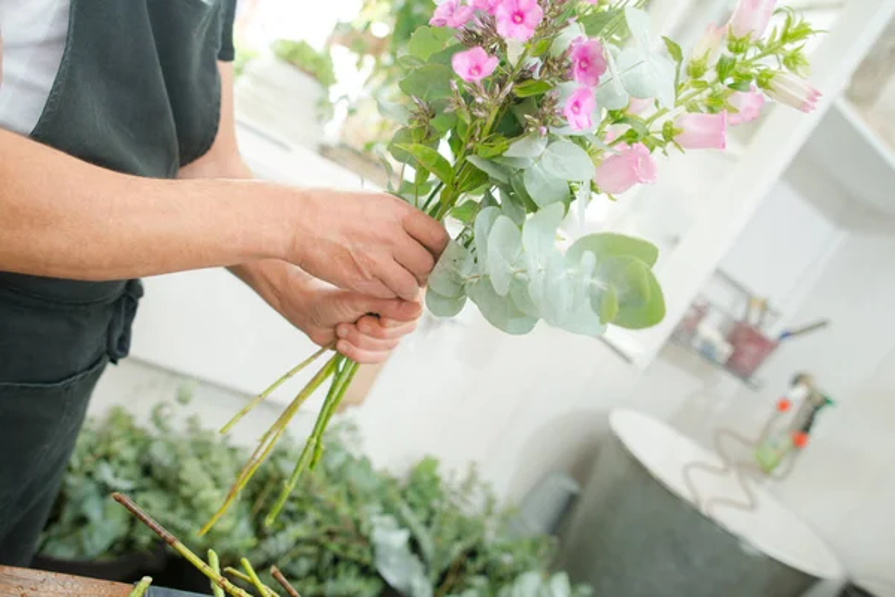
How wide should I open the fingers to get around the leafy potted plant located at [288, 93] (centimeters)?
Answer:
18.1
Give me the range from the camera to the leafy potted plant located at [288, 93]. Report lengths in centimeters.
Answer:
153.5
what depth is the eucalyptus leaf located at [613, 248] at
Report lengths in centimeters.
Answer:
59.2
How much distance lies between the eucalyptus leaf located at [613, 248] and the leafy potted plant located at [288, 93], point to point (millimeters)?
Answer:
1073
